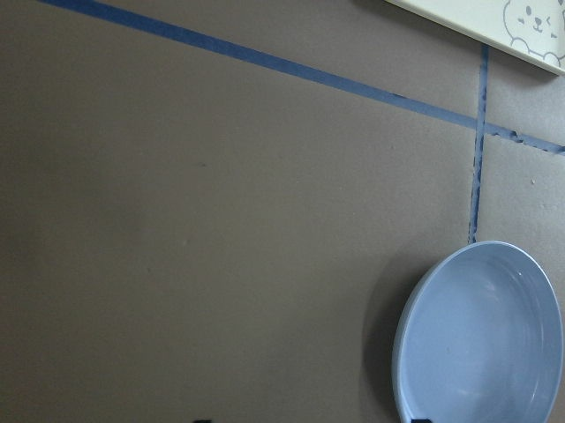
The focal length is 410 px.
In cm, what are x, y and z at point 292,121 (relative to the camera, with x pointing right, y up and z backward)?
(0.7, 6.9, -30.3)

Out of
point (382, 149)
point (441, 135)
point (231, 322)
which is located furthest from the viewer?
point (441, 135)

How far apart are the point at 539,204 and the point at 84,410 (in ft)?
1.437

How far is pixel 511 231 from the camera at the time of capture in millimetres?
400

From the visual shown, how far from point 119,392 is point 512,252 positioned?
334 mm

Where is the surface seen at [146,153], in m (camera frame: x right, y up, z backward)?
(-0.086, 0.038, -0.260)

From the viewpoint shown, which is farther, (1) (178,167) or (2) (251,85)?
(2) (251,85)

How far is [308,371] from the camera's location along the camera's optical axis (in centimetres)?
30.5

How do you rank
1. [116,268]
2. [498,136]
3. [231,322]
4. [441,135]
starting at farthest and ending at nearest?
[498,136]
[441,135]
[231,322]
[116,268]

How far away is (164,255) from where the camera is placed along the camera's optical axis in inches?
10.39

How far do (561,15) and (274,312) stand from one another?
436 mm

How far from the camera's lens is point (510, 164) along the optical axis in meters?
0.402

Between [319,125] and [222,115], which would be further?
[319,125]

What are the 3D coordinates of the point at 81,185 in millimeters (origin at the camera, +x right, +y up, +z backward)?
(-120, 17, -245)

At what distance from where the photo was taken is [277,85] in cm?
29.8

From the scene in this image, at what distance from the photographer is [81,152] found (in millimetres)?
246

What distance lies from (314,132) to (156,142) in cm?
11.7

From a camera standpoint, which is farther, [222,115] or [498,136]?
[498,136]

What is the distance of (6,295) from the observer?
0.229 meters

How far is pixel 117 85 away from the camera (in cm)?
25.4

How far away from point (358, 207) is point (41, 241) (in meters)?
0.220

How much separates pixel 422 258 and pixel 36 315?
0.943 feet

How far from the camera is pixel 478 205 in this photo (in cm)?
38.2
